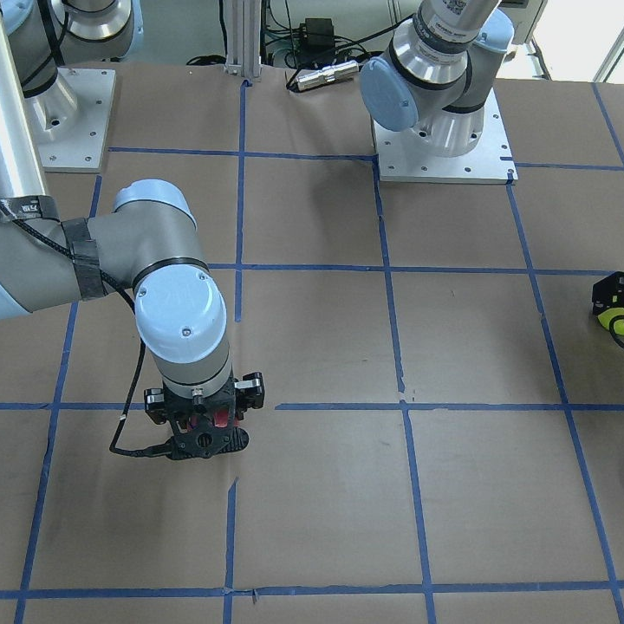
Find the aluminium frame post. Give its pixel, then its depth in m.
(243, 17), 1.091 m
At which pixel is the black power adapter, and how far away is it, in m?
(315, 48), 2.256 m
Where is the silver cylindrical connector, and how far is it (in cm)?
(336, 73), 117.5 cm
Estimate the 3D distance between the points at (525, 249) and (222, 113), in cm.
60.3
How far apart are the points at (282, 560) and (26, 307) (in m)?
0.436
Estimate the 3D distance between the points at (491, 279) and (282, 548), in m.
0.538
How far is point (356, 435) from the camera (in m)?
0.839
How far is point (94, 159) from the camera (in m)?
1.051
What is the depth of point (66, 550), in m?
0.747
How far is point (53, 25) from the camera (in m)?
0.919
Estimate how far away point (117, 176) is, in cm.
104.7
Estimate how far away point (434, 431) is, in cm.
84.9
